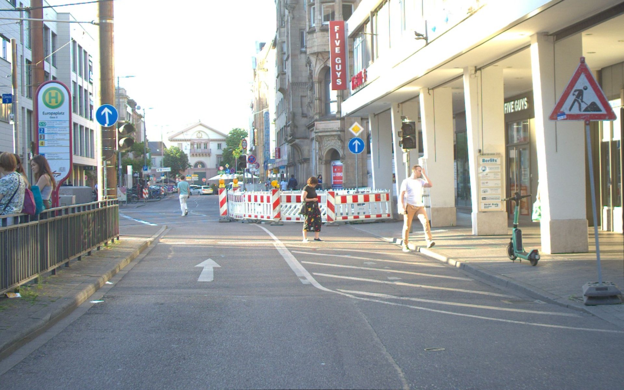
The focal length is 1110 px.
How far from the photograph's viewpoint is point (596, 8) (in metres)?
17.8

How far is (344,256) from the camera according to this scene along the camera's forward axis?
898 inches

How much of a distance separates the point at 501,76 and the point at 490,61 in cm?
139

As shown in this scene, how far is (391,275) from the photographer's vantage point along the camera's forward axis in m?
18.7

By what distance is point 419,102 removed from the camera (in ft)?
128

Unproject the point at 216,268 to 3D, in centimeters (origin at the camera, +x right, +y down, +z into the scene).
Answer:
(-163, 135, 1948)

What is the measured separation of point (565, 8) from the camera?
58.5 ft

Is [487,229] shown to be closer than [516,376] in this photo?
No

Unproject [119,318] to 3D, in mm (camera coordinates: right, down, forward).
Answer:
(-2146, 1419, 12516)

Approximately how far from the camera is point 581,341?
35.7 ft

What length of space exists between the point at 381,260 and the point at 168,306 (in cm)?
879

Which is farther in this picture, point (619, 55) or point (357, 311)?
point (619, 55)

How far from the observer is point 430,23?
94.6 feet

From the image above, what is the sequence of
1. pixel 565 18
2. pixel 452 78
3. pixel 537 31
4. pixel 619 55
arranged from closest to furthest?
pixel 565 18 < pixel 537 31 < pixel 619 55 < pixel 452 78

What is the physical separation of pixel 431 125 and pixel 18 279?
21820mm

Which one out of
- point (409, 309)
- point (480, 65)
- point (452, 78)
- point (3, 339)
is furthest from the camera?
point (452, 78)

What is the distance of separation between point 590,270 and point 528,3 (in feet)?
15.2

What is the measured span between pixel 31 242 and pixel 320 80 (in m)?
62.0

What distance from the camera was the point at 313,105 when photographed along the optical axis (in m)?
79.9

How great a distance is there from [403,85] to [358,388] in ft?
82.5

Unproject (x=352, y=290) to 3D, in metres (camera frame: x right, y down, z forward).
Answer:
(0.62, 1.43, 16.14)

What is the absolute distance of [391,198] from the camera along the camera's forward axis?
38.2m
